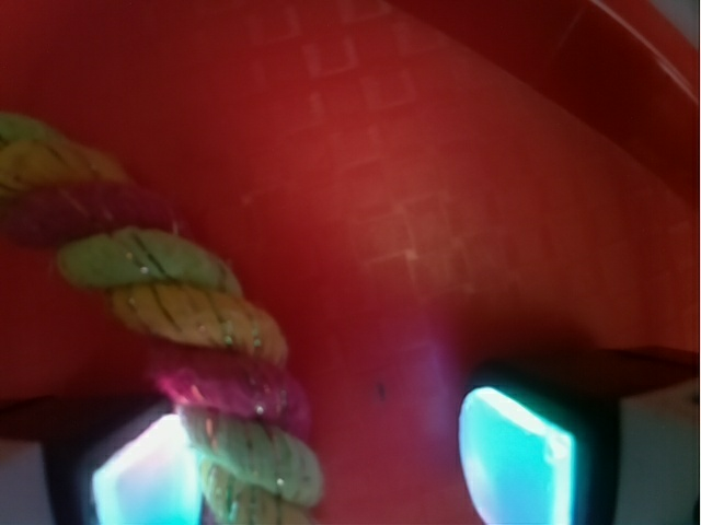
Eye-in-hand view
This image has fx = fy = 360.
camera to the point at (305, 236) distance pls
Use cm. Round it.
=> 7cm
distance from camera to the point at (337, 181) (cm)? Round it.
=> 7cm
